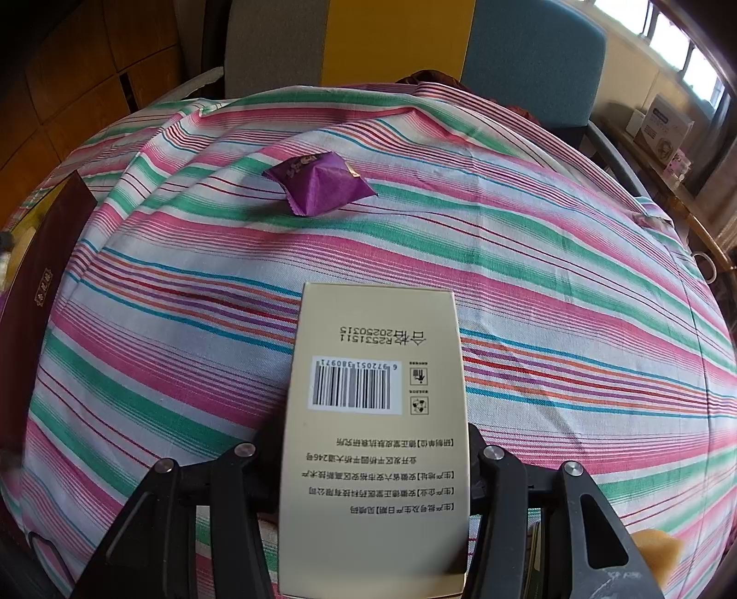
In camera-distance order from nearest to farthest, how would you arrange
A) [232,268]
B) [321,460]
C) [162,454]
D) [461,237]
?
1. [321,460]
2. [162,454]
3. [232,268]
4. [461,237]

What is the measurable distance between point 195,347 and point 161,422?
0.043 meters

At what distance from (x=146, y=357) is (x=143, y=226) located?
0.347 feet

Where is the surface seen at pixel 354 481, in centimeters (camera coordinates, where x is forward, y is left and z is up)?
(6.3, 0.3, -4.0)

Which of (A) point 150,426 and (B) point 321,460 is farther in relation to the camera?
(A) point 150,426

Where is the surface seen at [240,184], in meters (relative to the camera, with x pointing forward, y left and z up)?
(0.177, 0.093, 0.102)

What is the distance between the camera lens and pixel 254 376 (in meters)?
0.123

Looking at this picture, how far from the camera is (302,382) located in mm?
76

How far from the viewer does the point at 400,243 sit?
16.3cm

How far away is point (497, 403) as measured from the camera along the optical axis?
0.124 m

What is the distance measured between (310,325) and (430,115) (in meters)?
0.248

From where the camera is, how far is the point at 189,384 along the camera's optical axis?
117 millimetres

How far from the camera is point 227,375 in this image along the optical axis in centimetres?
12.2

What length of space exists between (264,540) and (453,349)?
112mm

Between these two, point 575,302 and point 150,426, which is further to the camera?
point 575,302

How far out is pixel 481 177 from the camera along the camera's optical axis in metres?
0.204

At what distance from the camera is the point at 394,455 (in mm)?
67

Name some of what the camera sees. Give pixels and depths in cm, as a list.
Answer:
- beige carton [376, 443]: 6.9 cm
- striped cloth [553, 286]: 15.9 cm
- purple sachet [320, 184]: 14.9 cm
